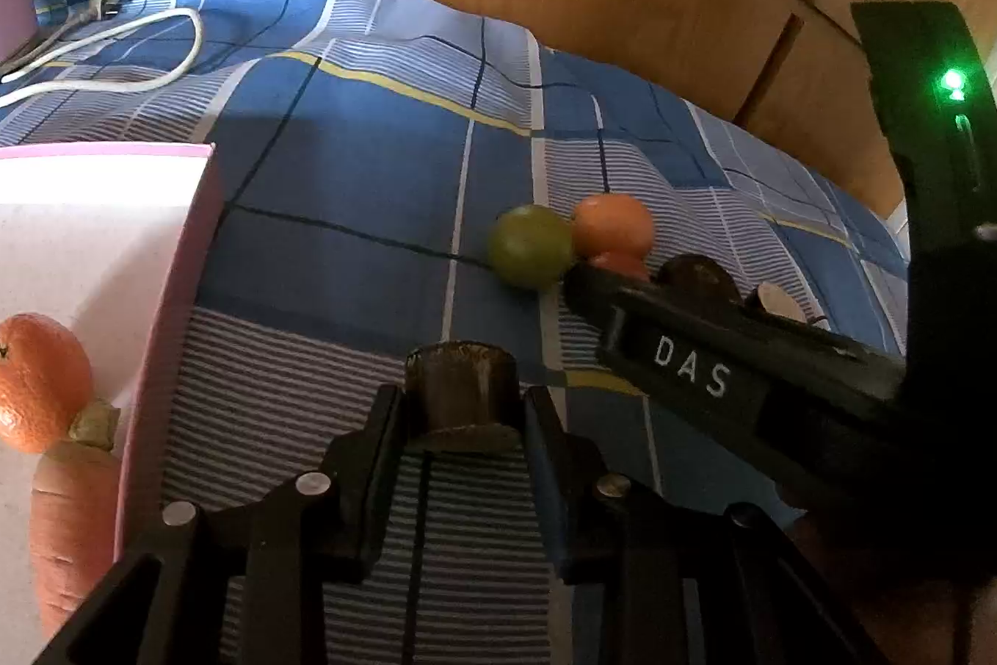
### Taking the pink-rimmed white tray at pixel (172, 326) as the fixed target, in which direction, right or left, must the dark brown stub-shaped fruit at pixel (462, 381) travel within the frame?
left

### Is the width of the dark brown stub-shaped fruit at pixel (462, 381) shorter than 0.5 inches?
nope

